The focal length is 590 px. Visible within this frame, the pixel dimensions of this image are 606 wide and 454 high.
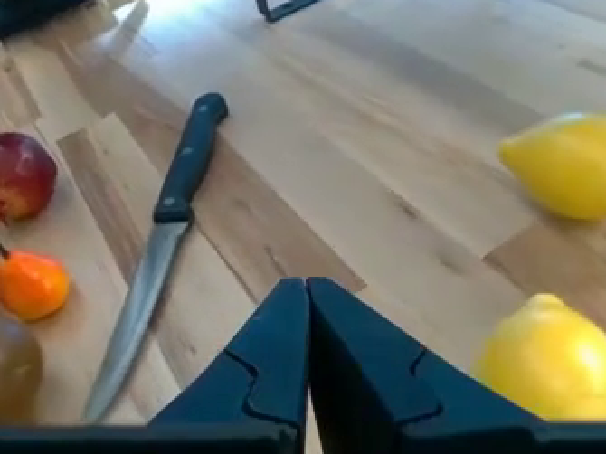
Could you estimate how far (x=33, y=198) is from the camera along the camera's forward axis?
315 millimetres

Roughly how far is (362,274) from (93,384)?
0.123 m

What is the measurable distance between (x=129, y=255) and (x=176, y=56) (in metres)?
0.199

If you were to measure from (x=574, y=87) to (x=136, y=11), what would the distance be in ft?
1.204

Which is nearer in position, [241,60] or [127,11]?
[241,60]

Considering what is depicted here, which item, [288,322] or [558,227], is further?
[558,227]

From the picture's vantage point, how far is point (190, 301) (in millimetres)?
266

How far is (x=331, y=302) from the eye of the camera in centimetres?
9.3

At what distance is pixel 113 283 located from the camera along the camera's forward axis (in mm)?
283

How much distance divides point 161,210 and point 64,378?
9.2 cm

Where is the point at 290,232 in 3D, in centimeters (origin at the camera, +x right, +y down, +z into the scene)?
(-0.7, 0.2, 28.4)

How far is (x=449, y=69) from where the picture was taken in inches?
13.89

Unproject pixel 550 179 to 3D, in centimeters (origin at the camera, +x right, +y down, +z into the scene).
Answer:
(10.0, -1.9, 24.6)

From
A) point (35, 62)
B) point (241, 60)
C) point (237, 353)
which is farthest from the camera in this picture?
point (35, 62)

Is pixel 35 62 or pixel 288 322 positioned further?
pixel 35 62

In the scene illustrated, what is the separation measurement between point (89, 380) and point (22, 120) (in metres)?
0.248

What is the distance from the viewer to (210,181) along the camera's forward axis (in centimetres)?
32.2

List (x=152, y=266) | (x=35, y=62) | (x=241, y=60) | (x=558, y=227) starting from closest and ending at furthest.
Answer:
(x=558, y=227), (x=152, y=266), (x=241, y=60), (x=35, y=62)

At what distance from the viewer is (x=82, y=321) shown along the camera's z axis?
0.881ft

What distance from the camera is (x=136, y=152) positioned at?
1.165 feet

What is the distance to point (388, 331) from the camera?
82mm

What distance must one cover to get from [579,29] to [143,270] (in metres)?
0.287

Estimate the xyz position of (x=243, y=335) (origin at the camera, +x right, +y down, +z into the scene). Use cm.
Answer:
(-0.8, 1.5, 8.0)
